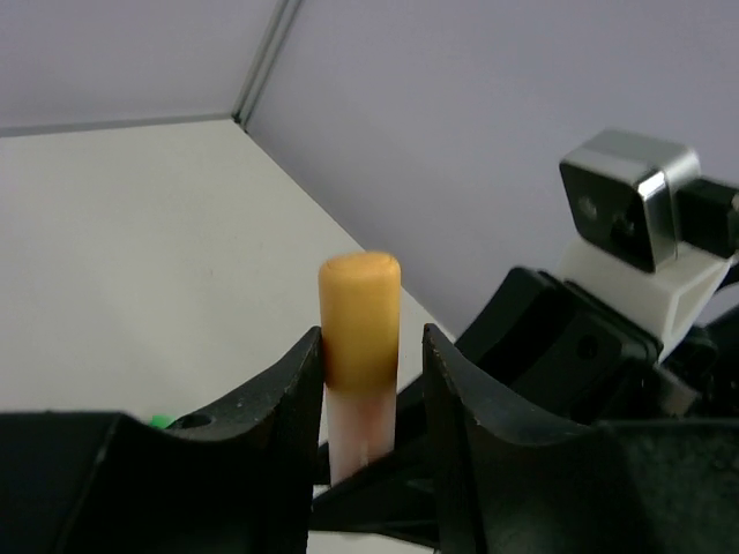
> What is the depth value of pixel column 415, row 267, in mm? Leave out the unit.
851
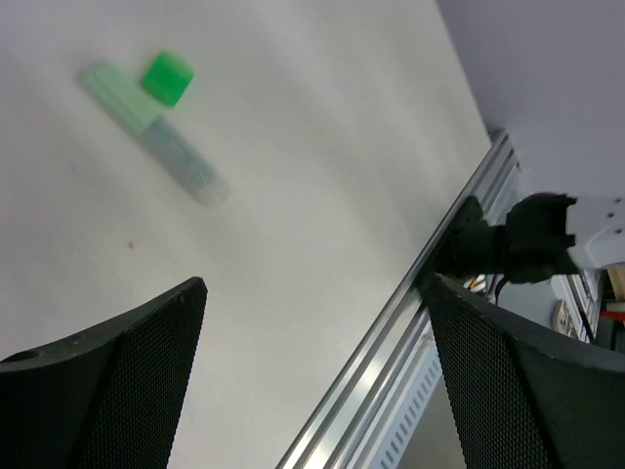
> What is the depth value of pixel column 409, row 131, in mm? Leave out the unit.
482
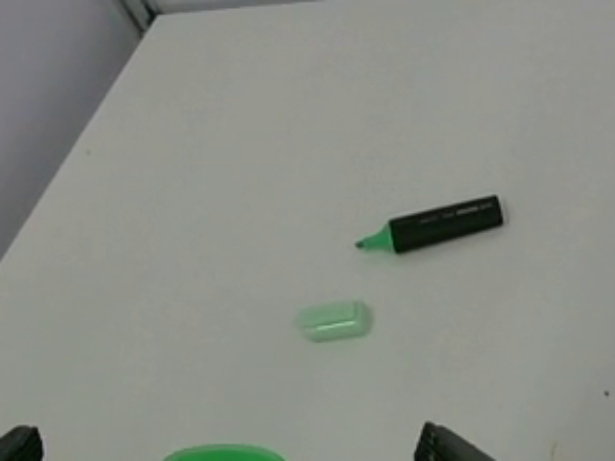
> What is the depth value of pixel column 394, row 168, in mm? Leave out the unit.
637
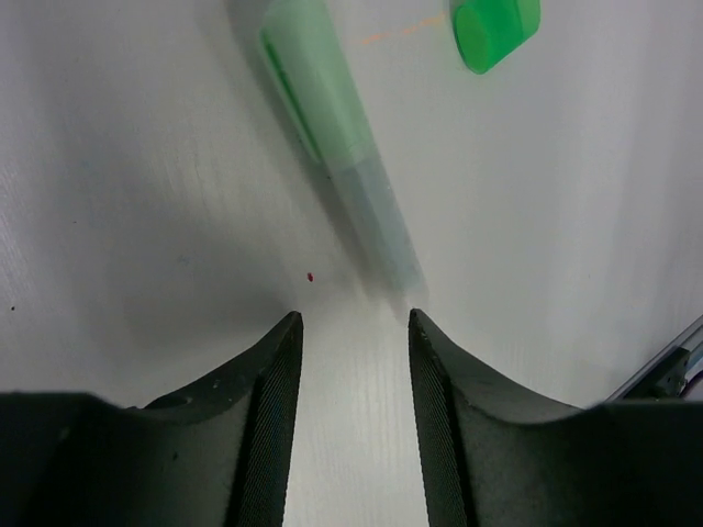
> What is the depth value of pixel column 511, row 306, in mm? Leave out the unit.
237
